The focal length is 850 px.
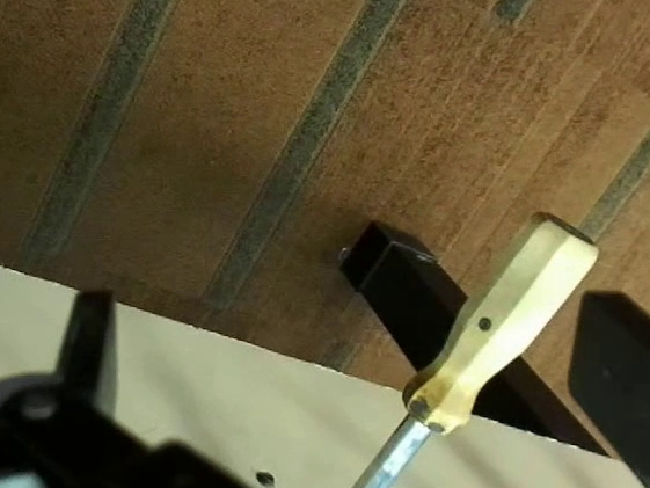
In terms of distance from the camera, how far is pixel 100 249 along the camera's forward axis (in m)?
1.251

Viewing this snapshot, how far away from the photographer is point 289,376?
732 millimetres

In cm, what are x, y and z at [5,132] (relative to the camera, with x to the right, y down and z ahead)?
(-43.6, -15.3, 111.0)

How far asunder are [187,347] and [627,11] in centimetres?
102.7

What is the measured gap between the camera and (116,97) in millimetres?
1146

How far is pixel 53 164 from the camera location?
115.8 cm

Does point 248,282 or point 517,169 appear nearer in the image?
point 248,282

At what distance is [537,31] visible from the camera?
53.49 inches

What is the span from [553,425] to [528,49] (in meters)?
0.588

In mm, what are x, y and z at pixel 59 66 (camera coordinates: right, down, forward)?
(-354, -238, 1094)

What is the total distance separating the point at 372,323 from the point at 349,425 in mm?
814

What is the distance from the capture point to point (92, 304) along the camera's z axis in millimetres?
144

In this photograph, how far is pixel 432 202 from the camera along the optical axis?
1.451m

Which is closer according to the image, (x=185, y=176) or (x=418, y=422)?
(x=418, y=422)

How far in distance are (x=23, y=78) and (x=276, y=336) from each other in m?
0.622

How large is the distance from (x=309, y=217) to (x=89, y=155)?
1.225 ft

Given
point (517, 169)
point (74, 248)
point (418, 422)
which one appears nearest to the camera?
point (418, 422)

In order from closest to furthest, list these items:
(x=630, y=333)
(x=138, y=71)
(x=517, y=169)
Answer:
1. (x=630, y=333)
2. (x=138, y=71)
3. (x=517, y=169)

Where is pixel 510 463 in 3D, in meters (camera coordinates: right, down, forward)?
(0.170, 0.206, 0.844)

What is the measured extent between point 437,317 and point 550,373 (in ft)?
2.032

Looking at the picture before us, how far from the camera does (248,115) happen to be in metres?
1.236

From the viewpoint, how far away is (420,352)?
125.5 cm

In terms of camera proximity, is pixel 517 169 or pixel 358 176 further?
pixel 517 169
